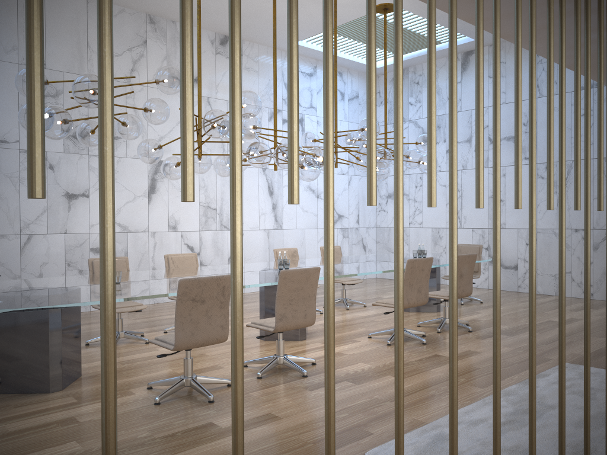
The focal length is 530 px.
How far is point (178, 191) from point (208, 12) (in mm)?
3118

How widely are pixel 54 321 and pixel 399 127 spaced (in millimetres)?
4045

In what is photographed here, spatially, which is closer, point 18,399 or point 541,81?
point 18,399

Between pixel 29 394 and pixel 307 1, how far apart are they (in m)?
6.98

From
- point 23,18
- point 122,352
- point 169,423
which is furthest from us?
point 23,18

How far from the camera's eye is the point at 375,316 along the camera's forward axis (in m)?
7.80

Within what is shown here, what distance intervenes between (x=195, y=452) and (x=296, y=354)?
8.02 ft

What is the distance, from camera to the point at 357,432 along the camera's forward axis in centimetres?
355

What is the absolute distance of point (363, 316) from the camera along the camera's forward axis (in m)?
7.81

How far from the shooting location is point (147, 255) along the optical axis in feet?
29.7

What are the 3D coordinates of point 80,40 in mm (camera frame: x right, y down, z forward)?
(-3506, -2945, 8279)

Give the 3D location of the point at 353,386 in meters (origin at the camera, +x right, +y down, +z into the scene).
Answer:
(0.43, 1.37, 4.53)

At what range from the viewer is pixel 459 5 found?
2610 mm

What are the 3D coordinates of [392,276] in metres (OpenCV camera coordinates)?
(2.15, 1.18, 12.69)

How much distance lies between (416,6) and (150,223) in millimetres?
5793

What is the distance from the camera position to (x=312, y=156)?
6244mm

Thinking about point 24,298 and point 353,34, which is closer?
point 24,298

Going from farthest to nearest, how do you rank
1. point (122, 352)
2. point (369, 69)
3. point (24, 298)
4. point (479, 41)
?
point (122, 352), point (24, 298), point (479, 41), point (369, 69)

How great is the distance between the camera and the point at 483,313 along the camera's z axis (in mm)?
8055

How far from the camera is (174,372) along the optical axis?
4.97m

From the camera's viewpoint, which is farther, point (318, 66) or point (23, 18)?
point (318, 66)

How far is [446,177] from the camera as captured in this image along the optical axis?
11.5m

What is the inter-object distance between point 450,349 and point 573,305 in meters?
8.39
